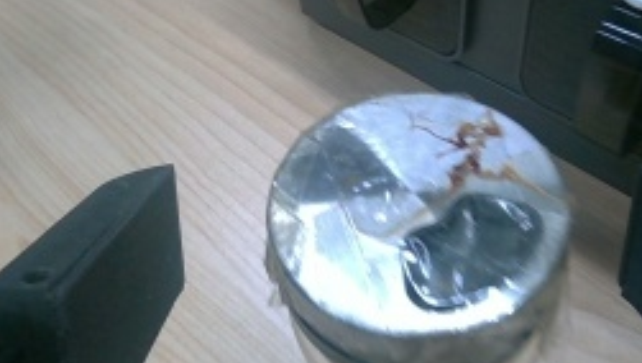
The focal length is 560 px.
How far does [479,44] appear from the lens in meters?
0.212

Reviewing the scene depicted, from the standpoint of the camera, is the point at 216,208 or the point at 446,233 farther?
the point at 216,208

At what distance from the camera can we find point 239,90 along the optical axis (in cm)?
29.1

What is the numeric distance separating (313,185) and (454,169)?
1.08 inches

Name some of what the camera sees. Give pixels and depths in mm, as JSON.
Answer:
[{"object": "foil-topped jar", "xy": [418, 233], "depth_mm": 98}]

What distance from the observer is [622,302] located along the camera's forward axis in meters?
0.193

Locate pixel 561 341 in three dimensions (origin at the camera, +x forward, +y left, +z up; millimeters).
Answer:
(188, -83, -55)

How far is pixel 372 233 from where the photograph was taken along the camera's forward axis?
100 millimetres

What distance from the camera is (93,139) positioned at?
0.930 feet

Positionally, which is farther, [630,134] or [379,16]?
[379,16]

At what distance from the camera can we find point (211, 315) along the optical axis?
215 mm

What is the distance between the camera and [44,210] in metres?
0.259

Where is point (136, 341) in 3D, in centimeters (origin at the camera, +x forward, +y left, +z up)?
(8.6, 2.7, -2.4)

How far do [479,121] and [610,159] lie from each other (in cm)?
12.0

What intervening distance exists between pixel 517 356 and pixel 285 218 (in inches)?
1.94

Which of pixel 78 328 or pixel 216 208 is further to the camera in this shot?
pixel 216 208

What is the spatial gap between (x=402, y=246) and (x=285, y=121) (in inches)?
7.18

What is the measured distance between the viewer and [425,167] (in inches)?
4.21
